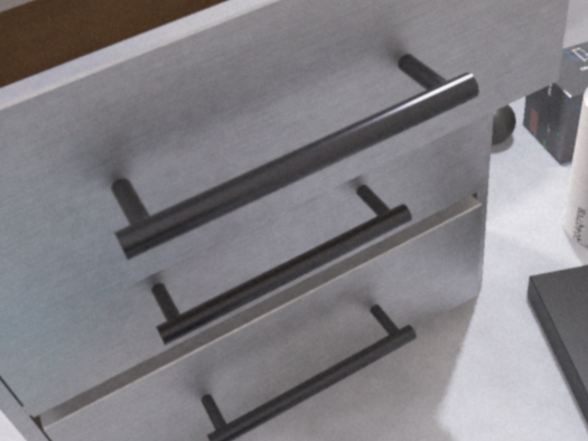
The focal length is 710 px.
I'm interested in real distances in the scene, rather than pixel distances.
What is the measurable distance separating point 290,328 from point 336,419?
0.089m

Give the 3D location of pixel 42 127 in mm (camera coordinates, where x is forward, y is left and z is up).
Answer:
(238, 84, 31)

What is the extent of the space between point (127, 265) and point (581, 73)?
1.557ft

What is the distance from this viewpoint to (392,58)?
0.293 meters

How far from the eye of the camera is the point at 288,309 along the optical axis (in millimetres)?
442

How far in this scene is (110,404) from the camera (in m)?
0.415

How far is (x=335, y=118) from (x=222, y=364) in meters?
0.206

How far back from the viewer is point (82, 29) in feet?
1.271

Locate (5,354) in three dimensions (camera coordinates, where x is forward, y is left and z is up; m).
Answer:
(0.355, 0.144, -0.067)

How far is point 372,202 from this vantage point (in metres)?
0.397

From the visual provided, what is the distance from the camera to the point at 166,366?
419 millimetres

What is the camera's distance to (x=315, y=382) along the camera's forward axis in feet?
1.464

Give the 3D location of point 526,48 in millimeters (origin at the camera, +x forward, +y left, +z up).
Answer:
(329, -108, 80)

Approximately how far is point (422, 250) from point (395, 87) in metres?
0.191

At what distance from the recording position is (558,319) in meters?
0.501

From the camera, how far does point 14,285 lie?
0.270 meters
